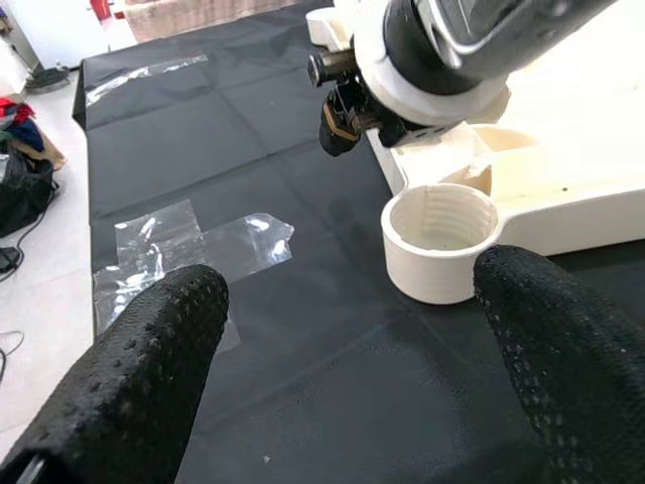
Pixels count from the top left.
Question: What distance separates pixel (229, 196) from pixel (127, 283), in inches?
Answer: Close to 4.1 inches.

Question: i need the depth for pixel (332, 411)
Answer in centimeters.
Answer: I'd say 18.3 centimeters.

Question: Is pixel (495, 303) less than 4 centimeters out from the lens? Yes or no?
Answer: no

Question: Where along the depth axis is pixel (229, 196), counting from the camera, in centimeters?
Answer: About 33.1 centimeters from the camera.

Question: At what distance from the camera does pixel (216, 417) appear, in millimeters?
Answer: The camera is 188 millimeters from pixel (216, 417).

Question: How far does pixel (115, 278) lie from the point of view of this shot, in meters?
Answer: It's roughly 0.275 meters from the lens.

